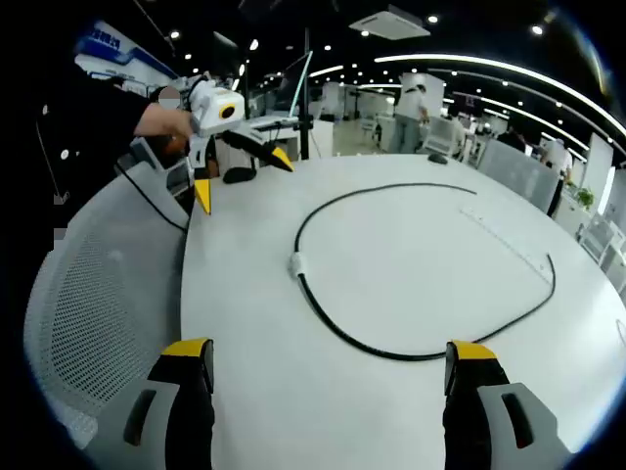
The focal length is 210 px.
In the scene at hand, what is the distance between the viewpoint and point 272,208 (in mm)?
398

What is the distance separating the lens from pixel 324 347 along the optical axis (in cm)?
18.2

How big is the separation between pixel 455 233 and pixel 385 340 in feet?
0.878

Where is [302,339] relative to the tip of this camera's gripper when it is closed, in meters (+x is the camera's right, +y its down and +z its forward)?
(-0.021, 0.033, 0.063)

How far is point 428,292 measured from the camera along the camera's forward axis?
0.231 metres

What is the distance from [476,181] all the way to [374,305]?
2.463 feet

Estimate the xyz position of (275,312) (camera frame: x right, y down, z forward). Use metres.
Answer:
(-0.049, 0.076, 0.214)

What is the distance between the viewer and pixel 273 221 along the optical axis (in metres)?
0.358

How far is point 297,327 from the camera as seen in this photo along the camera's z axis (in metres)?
0.199

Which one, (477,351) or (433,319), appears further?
(433,319)

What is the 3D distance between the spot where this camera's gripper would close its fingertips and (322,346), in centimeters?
6.9

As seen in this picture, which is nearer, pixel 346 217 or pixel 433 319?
pixel 433 319

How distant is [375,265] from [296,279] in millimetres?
106

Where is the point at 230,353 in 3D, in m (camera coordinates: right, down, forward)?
(-0.089, 0.110, 0.170)

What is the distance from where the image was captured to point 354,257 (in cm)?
28.5

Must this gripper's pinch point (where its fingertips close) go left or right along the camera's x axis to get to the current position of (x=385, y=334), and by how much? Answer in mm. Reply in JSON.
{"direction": "right", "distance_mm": 63}

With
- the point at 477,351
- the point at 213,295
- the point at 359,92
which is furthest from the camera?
the point at 359,92

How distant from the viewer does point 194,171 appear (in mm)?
224

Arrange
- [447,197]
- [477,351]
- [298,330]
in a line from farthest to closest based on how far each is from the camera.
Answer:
[447,197]
[298,330]
[477,351]

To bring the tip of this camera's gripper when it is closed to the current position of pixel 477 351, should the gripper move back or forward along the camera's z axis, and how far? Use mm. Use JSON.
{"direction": "back", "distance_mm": 53}

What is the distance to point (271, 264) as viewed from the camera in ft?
0.895

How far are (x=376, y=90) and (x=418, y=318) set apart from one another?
5839 mm

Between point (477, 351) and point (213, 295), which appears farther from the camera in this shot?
point (213, 295)

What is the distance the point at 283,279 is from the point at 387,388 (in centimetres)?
17.3

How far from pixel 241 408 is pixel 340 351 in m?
0.110

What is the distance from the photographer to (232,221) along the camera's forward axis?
0.360m

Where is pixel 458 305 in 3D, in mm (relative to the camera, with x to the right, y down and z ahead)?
(173, 79, 210)
